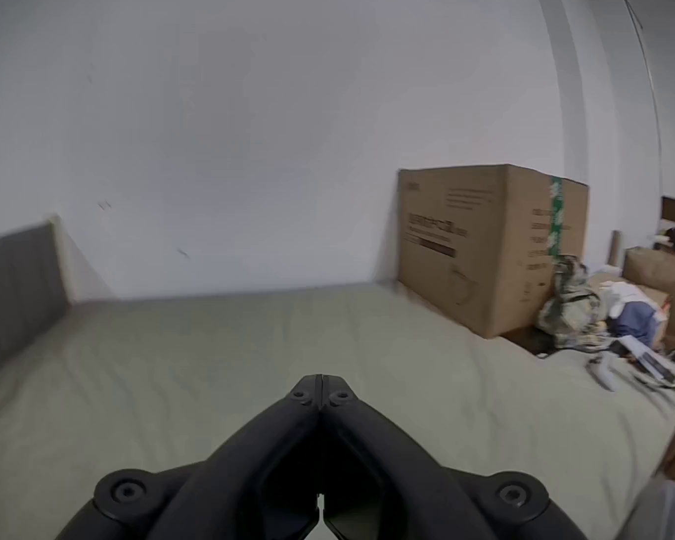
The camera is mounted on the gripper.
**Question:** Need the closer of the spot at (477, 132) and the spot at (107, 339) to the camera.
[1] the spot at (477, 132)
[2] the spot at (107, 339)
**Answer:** 2

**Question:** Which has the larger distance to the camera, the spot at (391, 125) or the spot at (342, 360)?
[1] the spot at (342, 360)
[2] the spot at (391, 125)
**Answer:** 2

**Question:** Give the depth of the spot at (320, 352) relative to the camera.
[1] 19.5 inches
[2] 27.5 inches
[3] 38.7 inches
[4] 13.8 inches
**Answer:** 2

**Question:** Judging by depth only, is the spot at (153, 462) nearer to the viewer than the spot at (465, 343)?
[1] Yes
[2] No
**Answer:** 1

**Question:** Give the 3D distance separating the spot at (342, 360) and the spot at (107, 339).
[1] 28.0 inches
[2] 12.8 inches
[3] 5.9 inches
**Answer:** 1

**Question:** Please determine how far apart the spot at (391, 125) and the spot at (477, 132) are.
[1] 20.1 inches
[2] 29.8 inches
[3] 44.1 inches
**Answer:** 1

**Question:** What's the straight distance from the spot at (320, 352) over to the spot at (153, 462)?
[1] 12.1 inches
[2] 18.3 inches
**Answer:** 2

